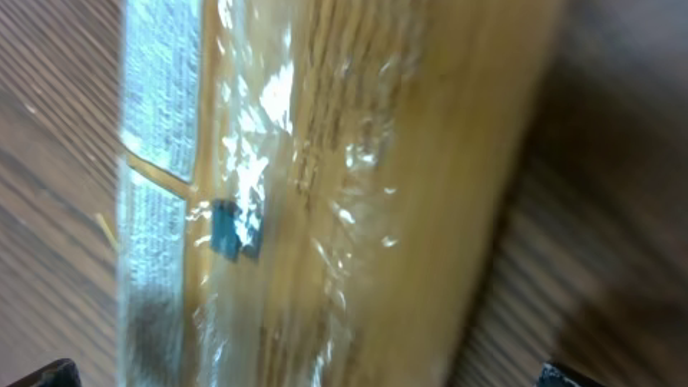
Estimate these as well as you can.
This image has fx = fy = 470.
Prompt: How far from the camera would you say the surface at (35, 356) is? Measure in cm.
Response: 16.9 cm

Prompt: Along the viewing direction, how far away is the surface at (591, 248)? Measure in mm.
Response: 97 mm

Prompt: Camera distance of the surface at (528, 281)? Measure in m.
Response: 0.102 m

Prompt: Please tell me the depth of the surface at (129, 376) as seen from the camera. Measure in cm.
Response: 15.1 cm

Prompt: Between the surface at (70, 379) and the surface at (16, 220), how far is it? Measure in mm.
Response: 94 mm

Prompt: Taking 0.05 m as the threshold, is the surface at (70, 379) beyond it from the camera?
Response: Yes

